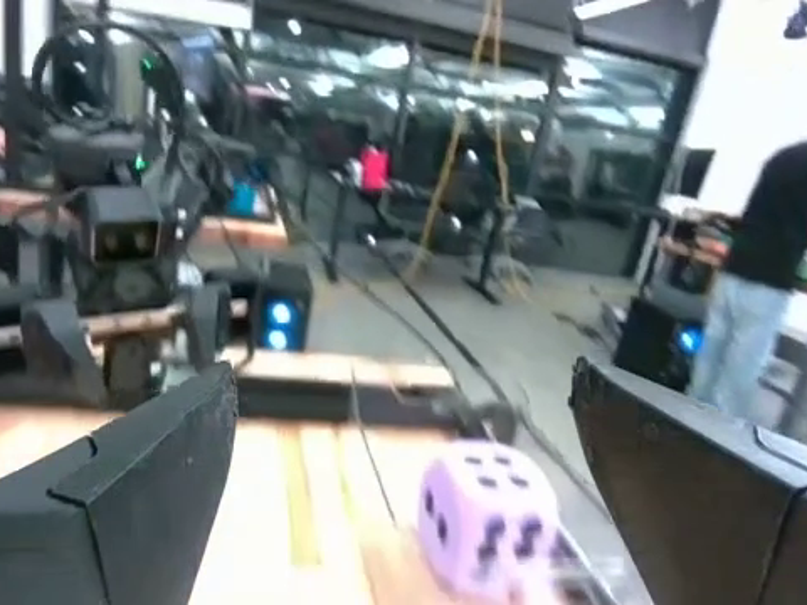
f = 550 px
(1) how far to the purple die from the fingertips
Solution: 29.6 cm.
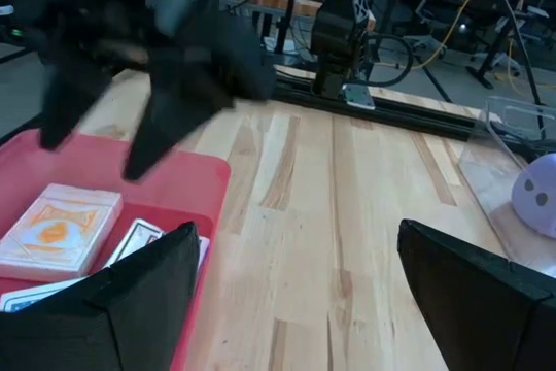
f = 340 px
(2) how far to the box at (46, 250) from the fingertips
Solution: 23.6 cm.
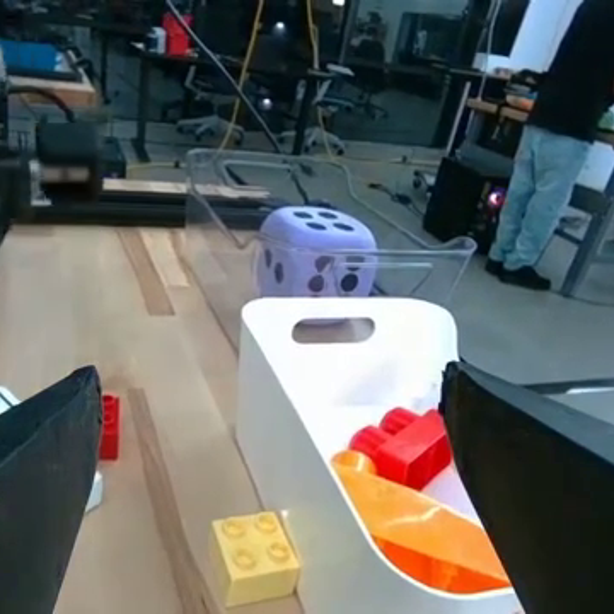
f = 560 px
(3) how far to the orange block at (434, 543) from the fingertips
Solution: 17.6 cm.
